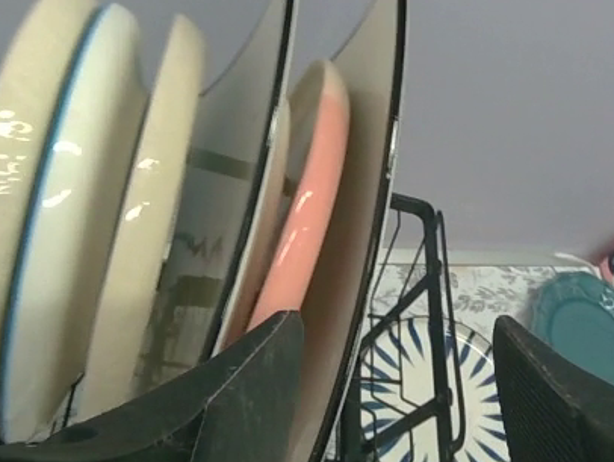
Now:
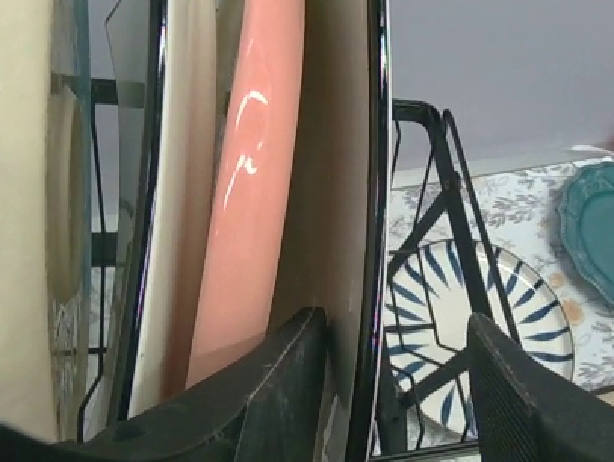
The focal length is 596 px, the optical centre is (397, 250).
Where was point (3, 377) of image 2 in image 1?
[118, 345]
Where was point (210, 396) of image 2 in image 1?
on the gripper
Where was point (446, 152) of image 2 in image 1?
[435, 243]
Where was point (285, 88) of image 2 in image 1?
[327, 193]
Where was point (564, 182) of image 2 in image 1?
[543, 283]
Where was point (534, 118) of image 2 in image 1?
[523, 224]
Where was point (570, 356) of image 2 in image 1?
hidden
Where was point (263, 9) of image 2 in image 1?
[323, 150]
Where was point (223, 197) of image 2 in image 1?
[279, 259]
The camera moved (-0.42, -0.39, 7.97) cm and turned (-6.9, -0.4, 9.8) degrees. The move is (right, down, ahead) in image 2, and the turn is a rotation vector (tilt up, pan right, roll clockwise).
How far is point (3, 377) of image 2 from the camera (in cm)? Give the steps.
Match in image 1: (118, 345)
Lens distortion: small
Corrected for the turn = (118, 345) rotated by (6.9, 0.4, -9.8) degrees = (141, 317)
Disparity in x = 141 - 3 = 138 px
Pixels from centre = 141 - 397 = -256 px
Depth = (focal length · move right - pixels from centre · move ahead) / disparity = (596 · (-0.42) - (-256) · 7.97) / 138 = (-250.32 - (-2040.32)) / 138 = 1790 / 138 = 13.0 cm
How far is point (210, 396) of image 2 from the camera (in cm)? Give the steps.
Match in image 1: it moves with the camera, so can't triangulate
Estimated depth ≈ 9.0 cm
